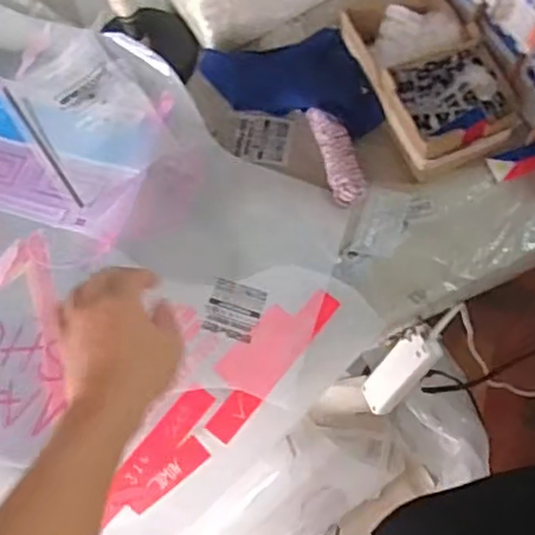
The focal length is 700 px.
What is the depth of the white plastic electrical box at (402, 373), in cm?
74.2
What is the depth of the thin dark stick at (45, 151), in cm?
70.0
